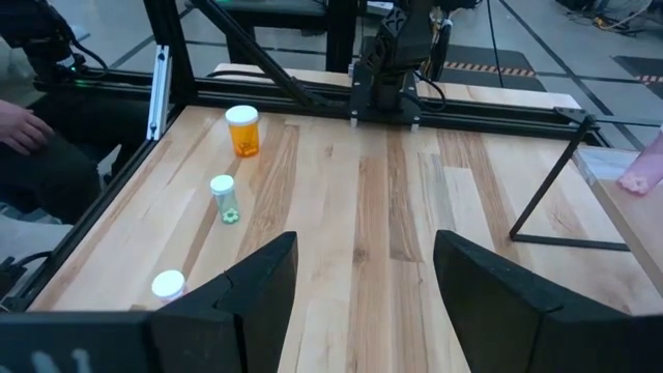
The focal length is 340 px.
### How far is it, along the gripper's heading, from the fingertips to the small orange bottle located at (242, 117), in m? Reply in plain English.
The along-axis distance from the fingertips to the small orange bottle located at (242, 117) works out to 0.389 m.

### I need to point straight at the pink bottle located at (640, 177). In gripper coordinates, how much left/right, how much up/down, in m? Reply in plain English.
The sideways and vertical offset from the gripper's axis to the pink bottle located at (640, 177) is 0.239 m right and 0.033 m down.

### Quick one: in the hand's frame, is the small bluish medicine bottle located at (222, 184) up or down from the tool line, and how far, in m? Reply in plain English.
The TCP, moving up or down in the gripper's own frame to center on the small bluish medicine bottle located at (222, 184), needs to go 0.077 m down.

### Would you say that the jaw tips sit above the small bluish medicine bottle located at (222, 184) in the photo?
No.

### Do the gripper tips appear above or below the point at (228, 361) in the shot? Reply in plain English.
In the shot, the gripper tips are above the point at (228, 361).

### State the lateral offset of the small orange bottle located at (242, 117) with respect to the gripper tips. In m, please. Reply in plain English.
Measured left/right from the fingertips, the small orange bottle located at (242, 117) sits 0.146 m left.

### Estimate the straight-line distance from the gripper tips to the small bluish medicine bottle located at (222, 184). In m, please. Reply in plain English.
From the fingertips, the distance to the small bluish medicine bottle located at (222, 184) comes to 0.312 m.

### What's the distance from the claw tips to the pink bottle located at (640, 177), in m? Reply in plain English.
Distance from the claw tips to the pink bottle located at (640, 177) is estimated at 0.291 m.

